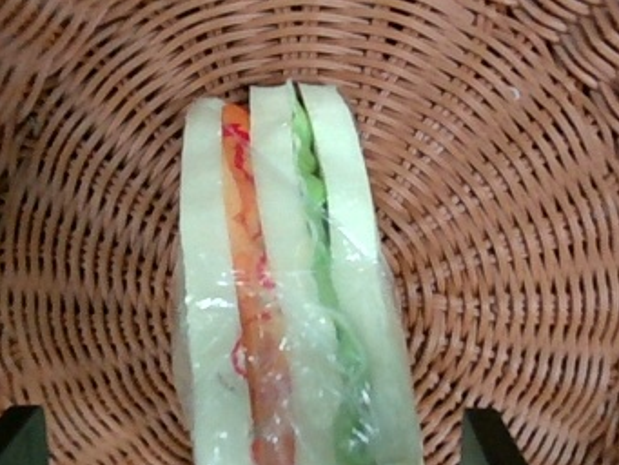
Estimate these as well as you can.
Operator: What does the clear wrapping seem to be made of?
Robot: Thin, transparent plastic
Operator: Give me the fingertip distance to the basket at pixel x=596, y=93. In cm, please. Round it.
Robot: 14cm
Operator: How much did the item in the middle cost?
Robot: I can't tell its price from the photo.
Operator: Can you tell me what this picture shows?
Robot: A sandwich with orange and green fillings, wrapped in clear plastic, lies in a brown woven basket, with dark gripper tips at the lower edges.
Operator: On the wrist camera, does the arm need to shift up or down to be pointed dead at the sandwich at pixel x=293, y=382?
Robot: up
